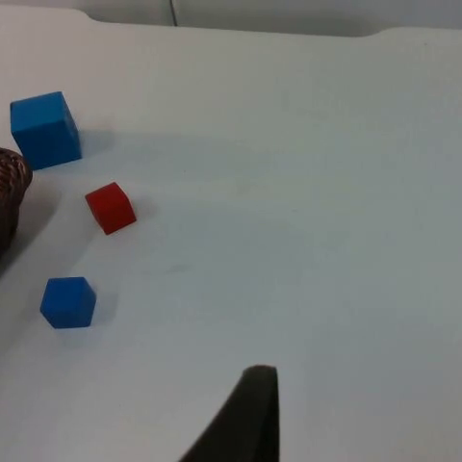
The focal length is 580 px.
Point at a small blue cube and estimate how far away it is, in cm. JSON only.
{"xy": [68, 302], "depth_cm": 44.4}
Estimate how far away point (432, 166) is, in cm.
56.3
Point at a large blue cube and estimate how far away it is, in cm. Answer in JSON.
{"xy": [45, 130], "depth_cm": 55.4}
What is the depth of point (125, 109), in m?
0.640
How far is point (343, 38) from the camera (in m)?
0.718
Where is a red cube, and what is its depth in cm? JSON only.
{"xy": [111, 207], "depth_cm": 50.8}
